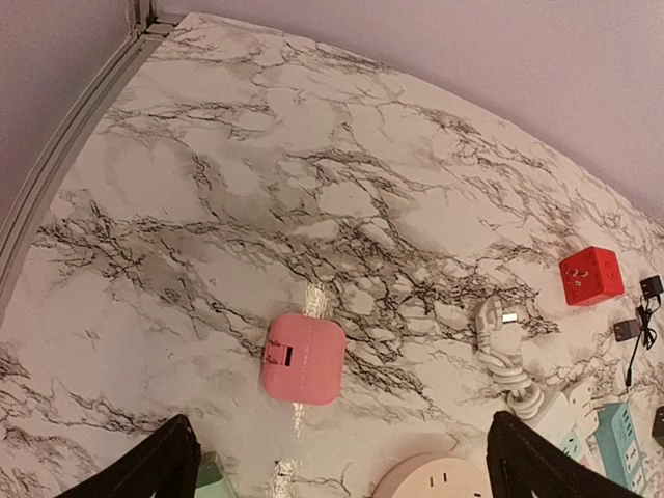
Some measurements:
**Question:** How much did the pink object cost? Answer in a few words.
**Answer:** Can't tell from the photo.

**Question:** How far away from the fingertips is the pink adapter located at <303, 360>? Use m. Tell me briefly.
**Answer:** 0.156 m.

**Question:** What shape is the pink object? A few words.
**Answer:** Square with rounded corners

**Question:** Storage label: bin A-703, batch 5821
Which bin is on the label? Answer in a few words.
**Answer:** Bin A-703

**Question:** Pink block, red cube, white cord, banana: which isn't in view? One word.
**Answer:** Banana

